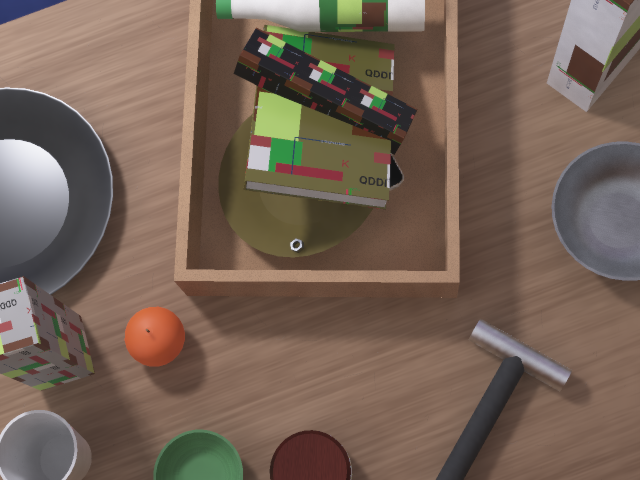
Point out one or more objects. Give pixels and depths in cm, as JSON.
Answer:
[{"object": "book", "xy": [320, 140], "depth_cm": 120.9}, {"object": "box", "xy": [323, 87], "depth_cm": 121.3}]

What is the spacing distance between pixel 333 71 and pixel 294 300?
255 mm

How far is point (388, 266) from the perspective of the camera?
1.268 meters

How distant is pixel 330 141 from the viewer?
121.0 centimetres

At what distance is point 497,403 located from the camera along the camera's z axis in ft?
3.933

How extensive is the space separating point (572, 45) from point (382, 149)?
0.737 feet

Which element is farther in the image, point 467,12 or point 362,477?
point 467,12

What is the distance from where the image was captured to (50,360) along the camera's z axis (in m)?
1.148

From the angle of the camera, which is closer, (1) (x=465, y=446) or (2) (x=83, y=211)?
(1) (x=465, y=446)

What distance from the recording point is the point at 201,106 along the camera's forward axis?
1296 millimetres

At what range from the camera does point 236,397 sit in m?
1.246

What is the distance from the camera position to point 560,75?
1268 mm

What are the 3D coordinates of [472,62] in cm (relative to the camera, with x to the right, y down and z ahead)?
(17.7, -20.6, 132.6)

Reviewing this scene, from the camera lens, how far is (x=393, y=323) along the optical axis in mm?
1254

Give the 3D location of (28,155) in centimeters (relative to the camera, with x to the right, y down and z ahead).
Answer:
(-34.0, -9.9, 133.4)

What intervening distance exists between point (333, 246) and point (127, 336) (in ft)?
0.812

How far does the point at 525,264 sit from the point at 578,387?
0.476 ft

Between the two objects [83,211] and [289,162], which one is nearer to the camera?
[289,162]
